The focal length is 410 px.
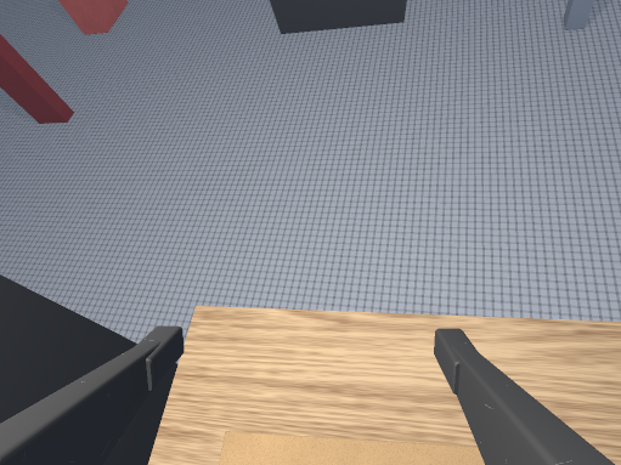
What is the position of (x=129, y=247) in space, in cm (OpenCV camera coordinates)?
(-75.6, 6.4, 178.2)

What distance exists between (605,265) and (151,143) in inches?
78.58

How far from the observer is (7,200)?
2.151m

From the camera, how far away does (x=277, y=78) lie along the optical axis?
2.154 meters

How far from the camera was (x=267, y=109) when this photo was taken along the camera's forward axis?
6.691ft

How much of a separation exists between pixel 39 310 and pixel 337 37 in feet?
6.681

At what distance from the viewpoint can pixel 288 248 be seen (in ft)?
5.168

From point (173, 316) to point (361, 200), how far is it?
82.7 cm

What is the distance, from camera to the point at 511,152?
5.096 feet

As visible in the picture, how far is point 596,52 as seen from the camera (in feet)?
5.626

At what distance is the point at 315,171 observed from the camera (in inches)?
68.86

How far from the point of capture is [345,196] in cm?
164.0

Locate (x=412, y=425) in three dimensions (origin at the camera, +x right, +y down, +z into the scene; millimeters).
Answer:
(98, 186, 386)

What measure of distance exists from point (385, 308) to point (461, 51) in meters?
1.322

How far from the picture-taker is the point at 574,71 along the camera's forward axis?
1691mm

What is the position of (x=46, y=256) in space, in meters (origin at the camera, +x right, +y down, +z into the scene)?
(-1.145, 0.109, 1.872)
